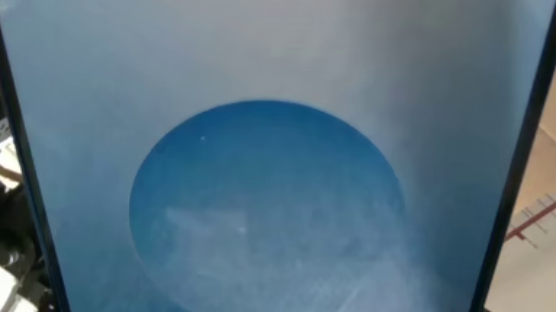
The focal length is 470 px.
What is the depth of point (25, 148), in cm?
7.1
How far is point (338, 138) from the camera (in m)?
0.069
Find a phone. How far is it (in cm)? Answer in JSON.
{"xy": [276, 61], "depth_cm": 6.4}
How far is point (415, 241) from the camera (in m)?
0.076
